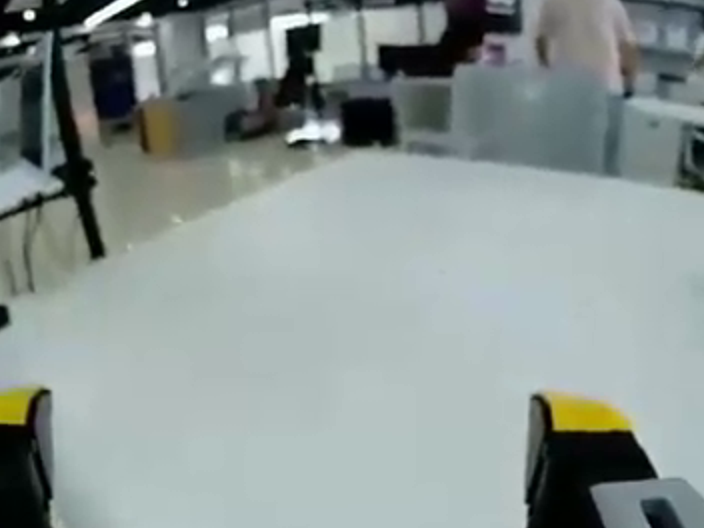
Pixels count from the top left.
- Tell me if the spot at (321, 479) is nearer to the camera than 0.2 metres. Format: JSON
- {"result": false}
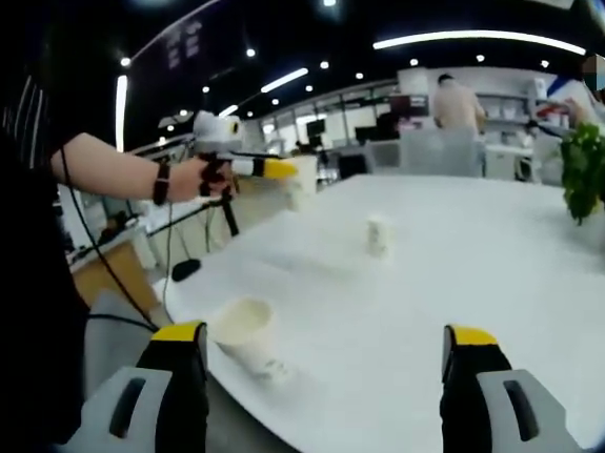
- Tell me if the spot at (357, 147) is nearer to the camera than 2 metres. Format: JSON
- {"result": false}
